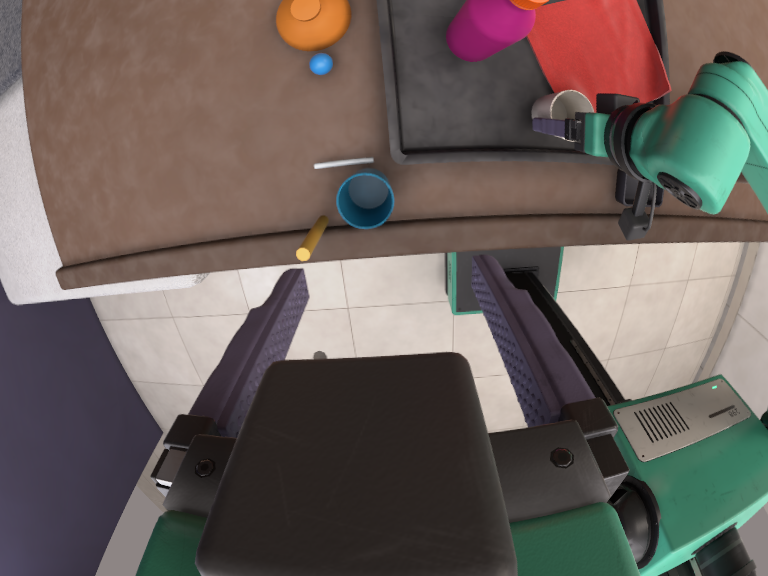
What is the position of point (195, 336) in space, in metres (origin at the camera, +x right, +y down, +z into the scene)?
(-0.946, 0.243, 1.564)

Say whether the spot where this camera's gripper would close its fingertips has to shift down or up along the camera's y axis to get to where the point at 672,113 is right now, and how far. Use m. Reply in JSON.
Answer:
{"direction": "up", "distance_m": 0.117}

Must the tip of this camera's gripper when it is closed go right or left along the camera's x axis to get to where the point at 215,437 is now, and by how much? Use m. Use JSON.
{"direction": "left", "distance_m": 0.038}

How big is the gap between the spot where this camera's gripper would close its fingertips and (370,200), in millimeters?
320

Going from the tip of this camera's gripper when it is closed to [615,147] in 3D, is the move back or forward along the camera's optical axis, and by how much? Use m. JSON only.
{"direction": "forward", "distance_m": 0.059}

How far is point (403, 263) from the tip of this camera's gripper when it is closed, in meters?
1.207

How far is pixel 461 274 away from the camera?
3.676 ft

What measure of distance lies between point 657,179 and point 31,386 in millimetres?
2099

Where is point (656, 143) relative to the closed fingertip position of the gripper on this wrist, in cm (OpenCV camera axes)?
(18.7, -9.5, 0.7)

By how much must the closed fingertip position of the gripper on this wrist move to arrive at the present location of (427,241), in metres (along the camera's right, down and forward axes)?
(0.059, -0.060, 0.314)

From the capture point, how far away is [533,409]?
86 millimetres

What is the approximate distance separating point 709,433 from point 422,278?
1178 millimetres

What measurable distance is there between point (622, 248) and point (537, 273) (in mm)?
615

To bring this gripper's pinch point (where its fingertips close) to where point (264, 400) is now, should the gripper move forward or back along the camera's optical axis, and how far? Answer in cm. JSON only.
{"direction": "back", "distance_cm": 12.5}

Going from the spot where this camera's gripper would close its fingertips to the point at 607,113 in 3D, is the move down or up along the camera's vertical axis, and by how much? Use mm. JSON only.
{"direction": "up", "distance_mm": 157}

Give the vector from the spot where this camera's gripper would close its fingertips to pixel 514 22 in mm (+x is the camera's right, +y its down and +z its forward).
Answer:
(108, -219, 52)

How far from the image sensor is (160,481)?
0.198ft

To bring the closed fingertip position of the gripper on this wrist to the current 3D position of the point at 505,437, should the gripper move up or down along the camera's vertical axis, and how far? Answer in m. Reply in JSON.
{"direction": "down", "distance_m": 0.033}

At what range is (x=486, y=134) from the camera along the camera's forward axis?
0.421 metres

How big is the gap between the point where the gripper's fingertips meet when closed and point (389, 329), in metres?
1.361
